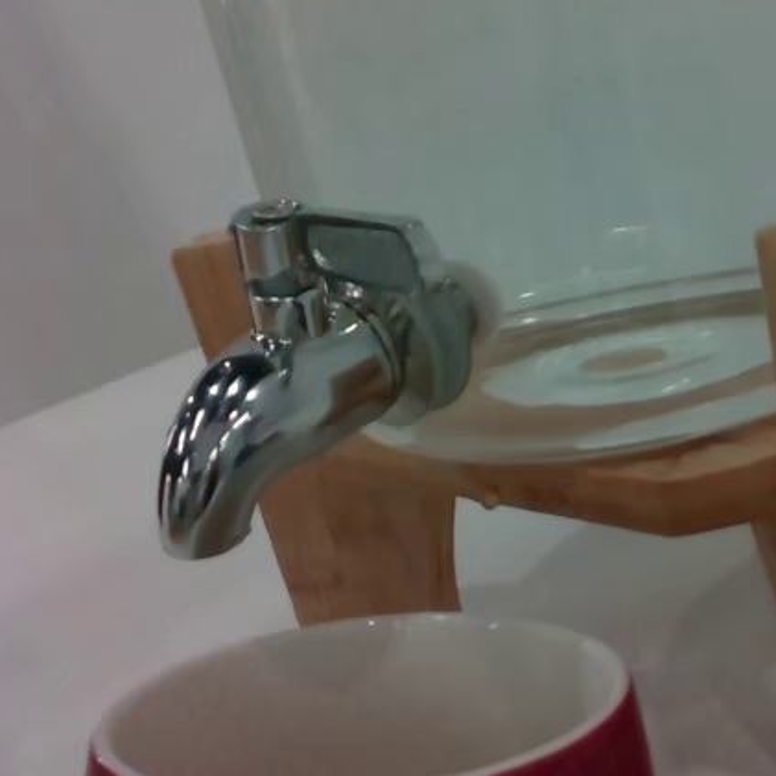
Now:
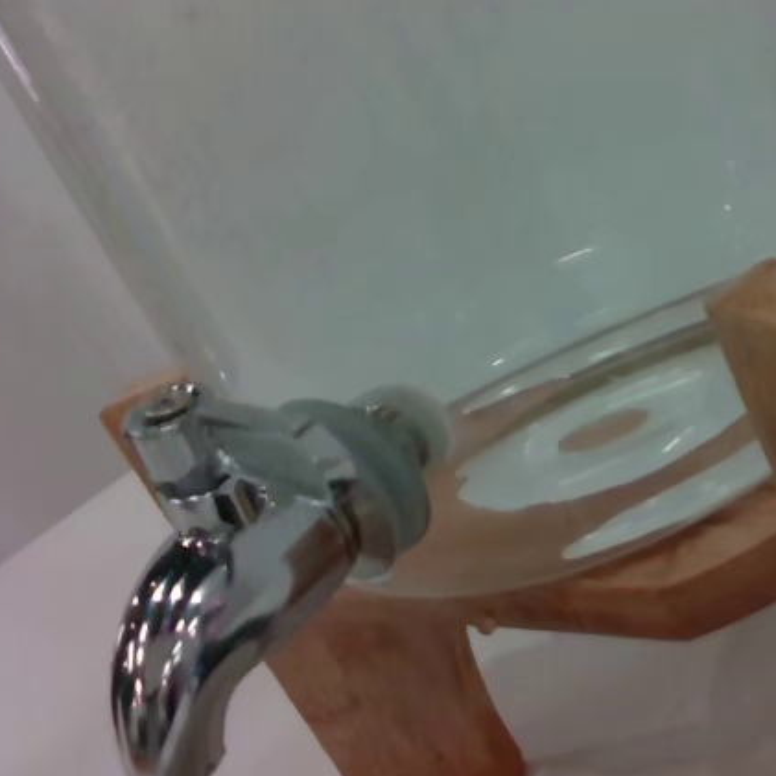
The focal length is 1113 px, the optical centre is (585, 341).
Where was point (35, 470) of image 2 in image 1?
[44, 356]
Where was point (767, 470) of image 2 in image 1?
[775, 406]
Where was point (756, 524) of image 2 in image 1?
[756, 447]
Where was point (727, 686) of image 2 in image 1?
[679, 648]
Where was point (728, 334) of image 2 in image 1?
[772, 265]
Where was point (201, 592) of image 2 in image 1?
[257, 391]
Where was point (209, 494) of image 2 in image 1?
[289, 299]
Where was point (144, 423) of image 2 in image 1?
[251, 220]
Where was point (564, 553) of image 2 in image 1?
[577, 444]
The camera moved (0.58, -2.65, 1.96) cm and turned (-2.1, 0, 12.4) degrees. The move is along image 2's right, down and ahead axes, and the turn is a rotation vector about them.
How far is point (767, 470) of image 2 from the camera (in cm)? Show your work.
Same point in image 1: (775, 406)
Lens distortion: small
Corrected for the turn = (775, 406) rotated by (2.1, 0, -12.4) degrees = (780, 323)
Disparity in y = 323 - 470 = -147 px
Pixels from centre = 323 - 341 = -18 px
Depth = (focal length × move down - pixels from centre × move ahead) / disparity = (1113 × (-2.65) - (-18) × 1.96) / (-147) = (-2949.45 - (-35.28)) / (-147) = -2914.17 / (-147) = 19.8 cm
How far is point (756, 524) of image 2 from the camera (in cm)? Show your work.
Same point in image 1: (756, 447)
Lens distortion: small
Corrected for the turn = (756, 447) rotated by (2.1, 0, -12.4) degrees = (770, 367)
Disparity in y = 367 - 524 = -157 px
Pixels from centre = 367 - 341 = 26 px
Depth = (focal length × move down - pixels from centre × move ahead) / disparity = (1113 × (-2.65) - 26 × 1.96) / (-157) = (-2949.45 - 50.96) / (-157) = -3000.41 / (-157) = 19.1 cm
